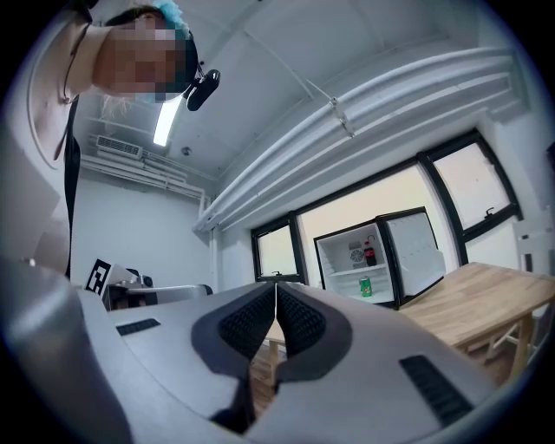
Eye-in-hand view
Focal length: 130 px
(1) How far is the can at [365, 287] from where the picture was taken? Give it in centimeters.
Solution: Around 63.3 cm
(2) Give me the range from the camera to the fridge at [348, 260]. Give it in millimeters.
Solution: Around 847 mm
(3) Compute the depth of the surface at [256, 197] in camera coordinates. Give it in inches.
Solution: Around 68.0 in
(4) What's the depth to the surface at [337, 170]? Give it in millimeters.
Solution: Around 1202 mm
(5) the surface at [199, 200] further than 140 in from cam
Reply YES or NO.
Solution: NO
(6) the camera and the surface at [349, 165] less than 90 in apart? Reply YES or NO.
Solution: YES
